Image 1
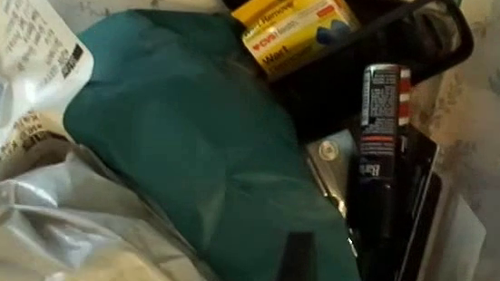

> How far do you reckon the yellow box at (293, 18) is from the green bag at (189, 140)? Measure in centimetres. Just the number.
23.0
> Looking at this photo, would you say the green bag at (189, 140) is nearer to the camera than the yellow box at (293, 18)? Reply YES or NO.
YES
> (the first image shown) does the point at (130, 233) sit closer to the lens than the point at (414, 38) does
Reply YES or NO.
YES
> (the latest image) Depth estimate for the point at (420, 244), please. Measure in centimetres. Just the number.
47.1
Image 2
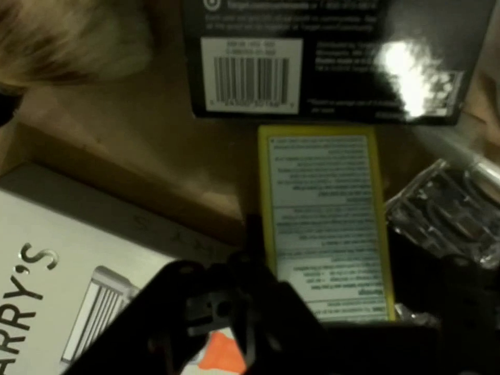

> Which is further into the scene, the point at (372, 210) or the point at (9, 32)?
point at (372, 210)
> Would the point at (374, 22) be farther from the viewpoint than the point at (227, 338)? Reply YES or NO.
NO
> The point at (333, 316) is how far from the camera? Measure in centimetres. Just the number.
14.1
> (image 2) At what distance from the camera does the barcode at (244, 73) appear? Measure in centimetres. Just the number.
13.4
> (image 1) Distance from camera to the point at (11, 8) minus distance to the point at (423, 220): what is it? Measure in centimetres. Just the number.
-8.0
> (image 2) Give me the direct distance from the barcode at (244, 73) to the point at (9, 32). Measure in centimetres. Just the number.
7.3
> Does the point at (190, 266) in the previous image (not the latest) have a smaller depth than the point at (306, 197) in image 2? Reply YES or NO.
NO
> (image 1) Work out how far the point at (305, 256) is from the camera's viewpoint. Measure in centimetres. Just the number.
14.1
